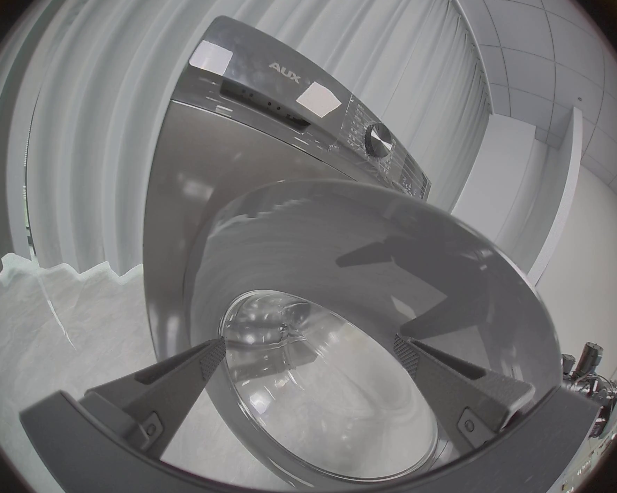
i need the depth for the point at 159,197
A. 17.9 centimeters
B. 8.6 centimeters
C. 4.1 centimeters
A. 17.9 centimeters
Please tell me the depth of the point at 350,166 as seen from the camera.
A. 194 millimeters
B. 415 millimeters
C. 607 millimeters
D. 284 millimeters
D. 284 millimeters
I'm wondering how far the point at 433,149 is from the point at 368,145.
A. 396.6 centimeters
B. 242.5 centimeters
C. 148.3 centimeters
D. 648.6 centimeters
C. 148.3 centimeters
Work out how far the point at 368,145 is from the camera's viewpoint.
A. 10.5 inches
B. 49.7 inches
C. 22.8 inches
A. 10.5 inches
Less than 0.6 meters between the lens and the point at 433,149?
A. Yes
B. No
B. No
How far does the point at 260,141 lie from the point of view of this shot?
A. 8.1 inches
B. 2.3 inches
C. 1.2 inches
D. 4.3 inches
A. 8.1 inches
